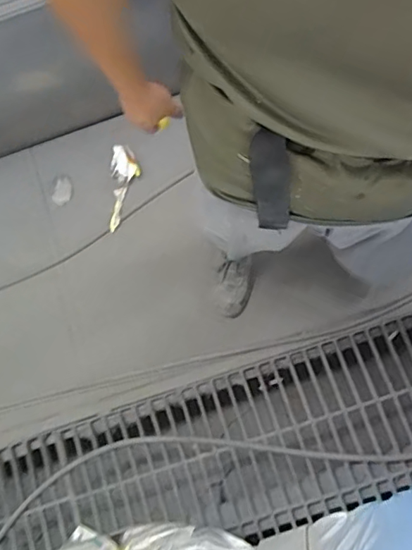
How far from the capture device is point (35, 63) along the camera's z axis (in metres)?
1.124

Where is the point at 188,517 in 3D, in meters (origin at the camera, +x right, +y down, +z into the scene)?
(-0.049, 0.613, 1.356)

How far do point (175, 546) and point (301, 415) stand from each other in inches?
18.13

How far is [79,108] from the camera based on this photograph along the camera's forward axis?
1359mm

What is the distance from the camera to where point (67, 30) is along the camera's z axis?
101.7cm

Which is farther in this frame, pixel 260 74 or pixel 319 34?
pixel 260 74

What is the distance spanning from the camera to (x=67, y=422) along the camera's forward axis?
137.4 centimetres

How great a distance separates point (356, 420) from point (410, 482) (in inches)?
7.07

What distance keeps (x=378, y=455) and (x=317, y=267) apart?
48.7cm

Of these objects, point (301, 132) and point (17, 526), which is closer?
point (301, 132)

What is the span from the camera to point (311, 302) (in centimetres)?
139.9

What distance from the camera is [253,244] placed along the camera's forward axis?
0.658 metres

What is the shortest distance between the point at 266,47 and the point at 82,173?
1.246 metres

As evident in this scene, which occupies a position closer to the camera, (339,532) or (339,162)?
(339,162)

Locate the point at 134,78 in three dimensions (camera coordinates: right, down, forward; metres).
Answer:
(-0.094, -0.259, 0.637)

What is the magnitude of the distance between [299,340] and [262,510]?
0.434 m

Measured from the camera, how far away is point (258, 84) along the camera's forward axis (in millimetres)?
329

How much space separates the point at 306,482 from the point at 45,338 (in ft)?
2.540

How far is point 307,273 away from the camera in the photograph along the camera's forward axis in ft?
4.604

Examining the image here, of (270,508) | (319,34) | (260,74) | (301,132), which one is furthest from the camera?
(270,508)

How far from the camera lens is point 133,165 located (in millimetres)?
1421

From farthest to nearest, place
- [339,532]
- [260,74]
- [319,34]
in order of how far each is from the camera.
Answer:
[339,532] > [260,74] > [319,34]

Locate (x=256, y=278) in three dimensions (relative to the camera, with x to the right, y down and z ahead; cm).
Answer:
(13.7, 0.7, 141.2)
